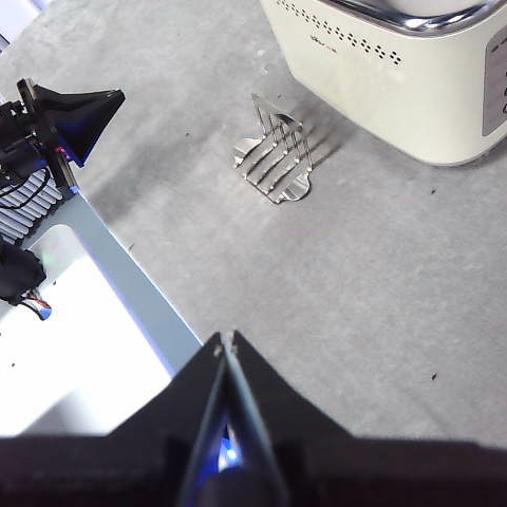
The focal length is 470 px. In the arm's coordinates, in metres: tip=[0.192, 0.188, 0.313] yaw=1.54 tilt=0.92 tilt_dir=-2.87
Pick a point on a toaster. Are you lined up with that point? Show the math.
Toaster: at (410, 74)
Where the gripper would land if lowered straight down: (362, 463)
Offset right in the picture ≈ 0.077 m
Offset up in the picture ≈ 0.235 m
Picture right, in the arm's axes = (cos(yaw), sin(yaw)) = (cos(1.54), sin(1.54)) = (0.031, 1.000)
Picture up, in the arm's axes = (-sin(yaw), cos(yaw)) = (-1.000, 0.031)
Move = offset right × picture right + offset up × picture up = 0.077 × (0.031, 1.000) + 0.235 × (-1.000, 0.031) = (-0.233, 0.084) m
Goal = tip + move = (0.192, 0.188) + (-0.233, 0.084) = (-0.041, 0.272) m
Distance to move = √((-0.233)² + 0.084²) = 0.248 m
Lined up (within 0.02 m)? 0.248 ≥ 0.02, so no
